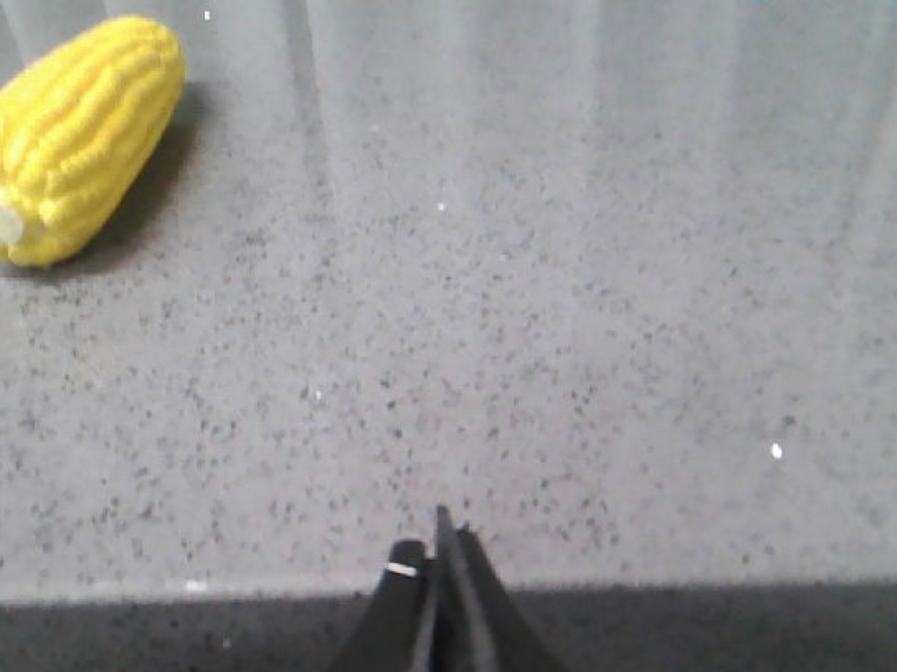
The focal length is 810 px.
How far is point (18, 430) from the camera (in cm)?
20.8
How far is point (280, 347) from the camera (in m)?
0.230
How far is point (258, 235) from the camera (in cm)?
28.3
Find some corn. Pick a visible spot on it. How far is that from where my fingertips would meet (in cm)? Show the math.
Where the fingertips would meet: pixel (445, 600), depth ≈ 11.7 cm
Corn: pixel (30, 172), depth ≈ 24.3 cm
Ahead = object depth - fingertip depth = 24.3 - 11.7 = 12.6 cm
Right of the fingertips ≈ -12.0 cm
Down from the fingertips ≈ -9.3 cm
Straight-line distance = √(ahead² + right² + down²) = √(12.6² + (-12.0)² + (-9.3)²) = 19.7 cm
